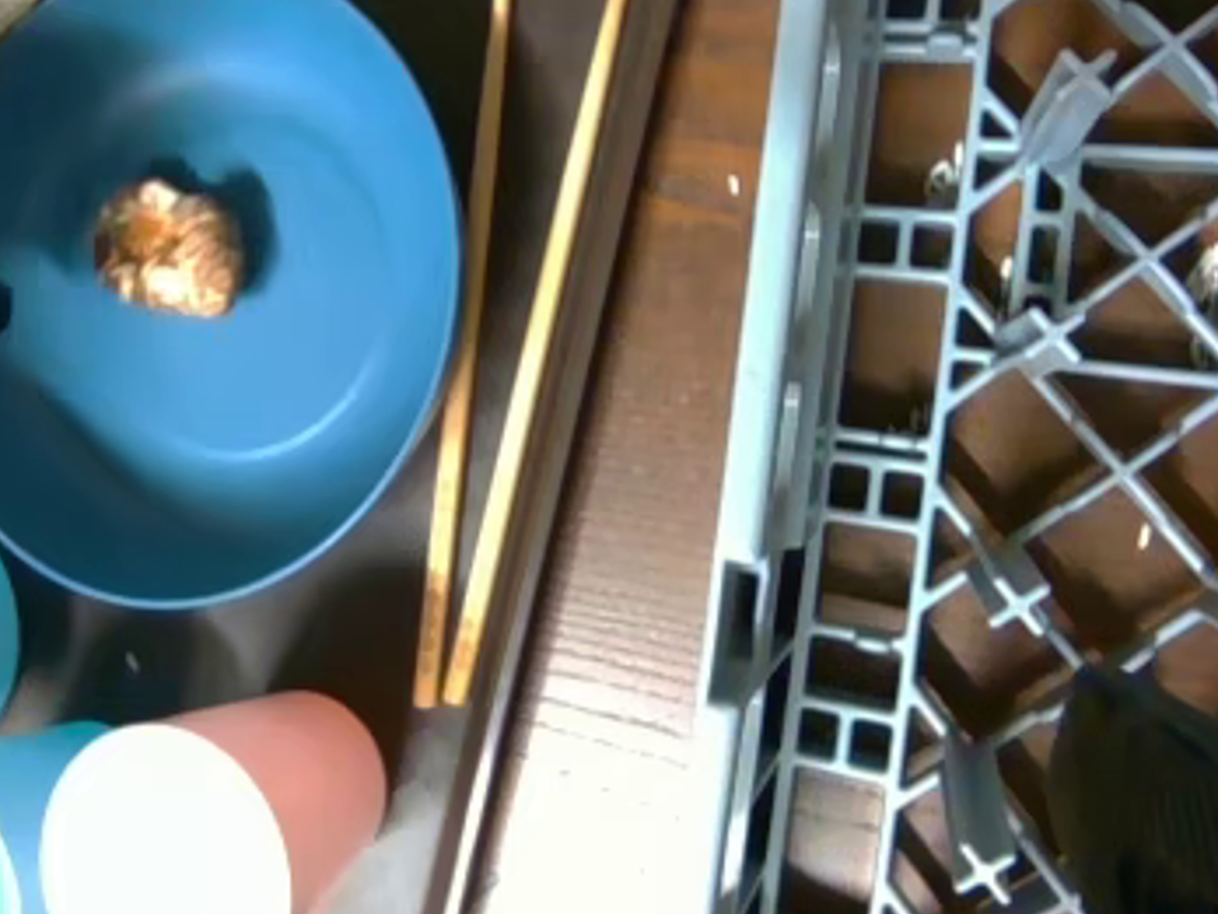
> Does the width of the brown food scrap fall short of 90 mm?
A) No
B) Yes
B
> Would the brown food scrap have to shift to the right or to the left to be centred horizontally in the shot?
A) right
B) left
A
